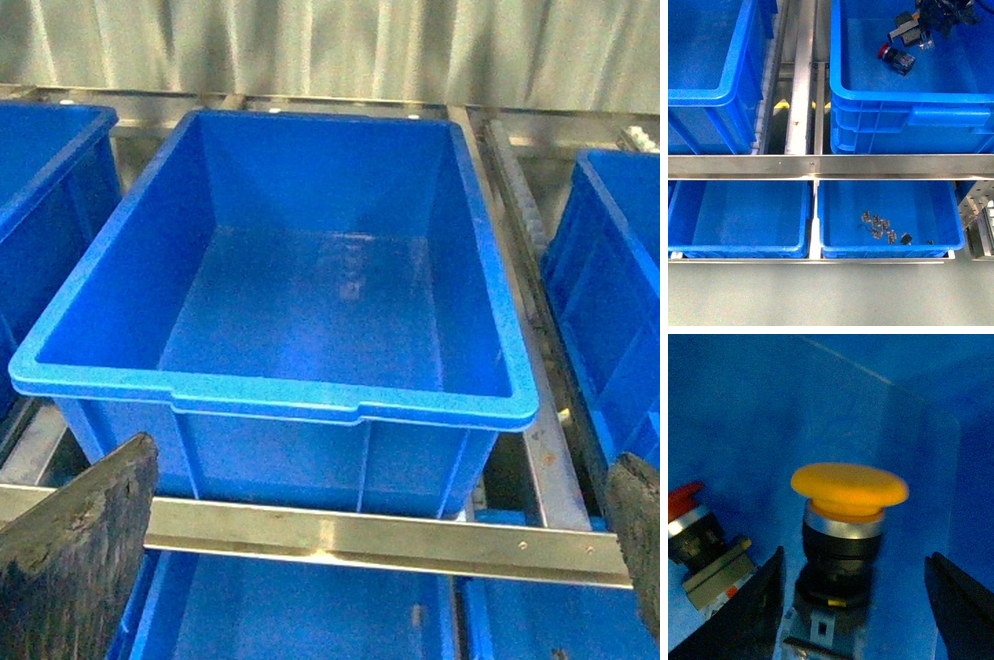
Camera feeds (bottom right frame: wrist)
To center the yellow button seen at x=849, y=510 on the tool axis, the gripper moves 0.002m left and 0.021m up.
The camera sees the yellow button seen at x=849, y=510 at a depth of 0.091m.
